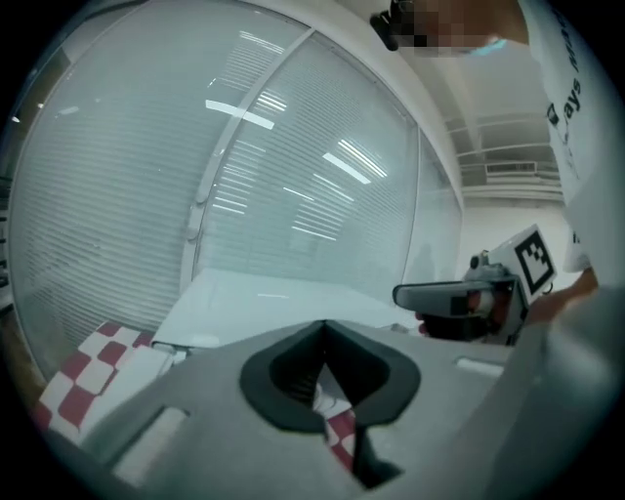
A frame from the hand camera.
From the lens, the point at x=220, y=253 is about 39.0 centimeters away.
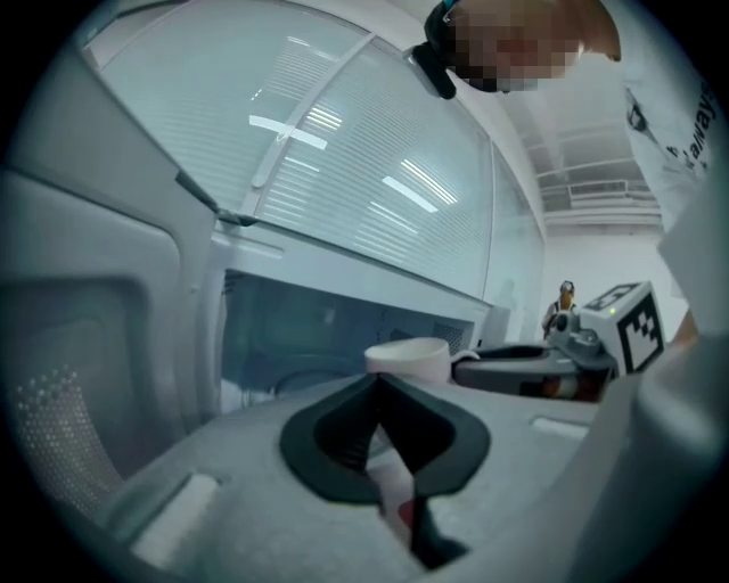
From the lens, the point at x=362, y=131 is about 46.9 centimeters away.
